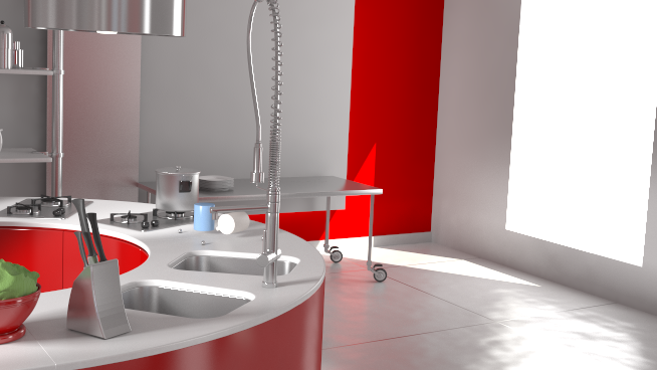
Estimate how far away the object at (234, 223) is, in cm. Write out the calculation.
Opposite edges: (216, 225), (249, 221)
Physical size ~ 13.0 cm
Size in pixels = sqrt((249 - 216)**2 + (225 - 221)**2) = 33 px
Focal length ~ 890 px
Distance = focal length * physical size / size in pixels = 890 * 13.0 / 33 = 350.6 cm
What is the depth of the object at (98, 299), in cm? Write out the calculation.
Opposite edges: (105, 260), (105, 339)
Physical size ~ 19.8 cm
Size in pixels = 339 - 260 = 79 px
Distance = focal length * physical size / size in pixels = 890 * 19.8 / 79 = 223.1 cm
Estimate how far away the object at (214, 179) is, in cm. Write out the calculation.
Opposite edges: (199, 176), (233, 179)
Physical size ~ 22.8 cm
Size in pixels = sqrt((233 - 199)**2 + (179 - 176)**2) = 34 px
Distance = focal length * physical size / size in pixels = 890 * 22.8 / 34 = 596.8 cm
